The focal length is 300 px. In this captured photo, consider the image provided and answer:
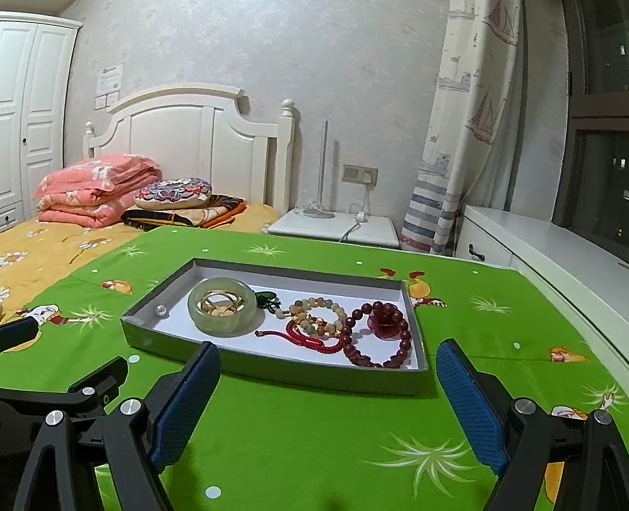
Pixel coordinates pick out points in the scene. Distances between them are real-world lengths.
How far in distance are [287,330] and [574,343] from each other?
38.8cm

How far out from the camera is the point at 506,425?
0.199ft

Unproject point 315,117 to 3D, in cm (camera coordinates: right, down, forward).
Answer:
(0.0, -69.7, 142.0)

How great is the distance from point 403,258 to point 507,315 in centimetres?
22.8

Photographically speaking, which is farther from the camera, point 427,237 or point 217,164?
point 217,164

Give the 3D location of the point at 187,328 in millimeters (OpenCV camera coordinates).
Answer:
(-140, 79, 306)

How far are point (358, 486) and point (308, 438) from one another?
2.10 inches

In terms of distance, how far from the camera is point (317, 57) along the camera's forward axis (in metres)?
1.310

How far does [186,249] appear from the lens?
0.522 metres

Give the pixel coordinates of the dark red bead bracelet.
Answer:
(381, 333)

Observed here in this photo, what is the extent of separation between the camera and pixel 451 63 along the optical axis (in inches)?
39.04

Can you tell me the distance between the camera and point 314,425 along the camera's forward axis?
20.6cm

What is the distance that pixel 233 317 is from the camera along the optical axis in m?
0.302

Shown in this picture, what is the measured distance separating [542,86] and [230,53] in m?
1.526

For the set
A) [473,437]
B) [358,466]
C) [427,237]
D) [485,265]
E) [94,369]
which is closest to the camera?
[473,437]

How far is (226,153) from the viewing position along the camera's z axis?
1.515 meters

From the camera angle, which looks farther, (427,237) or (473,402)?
(427,237)

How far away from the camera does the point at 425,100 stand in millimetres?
1296
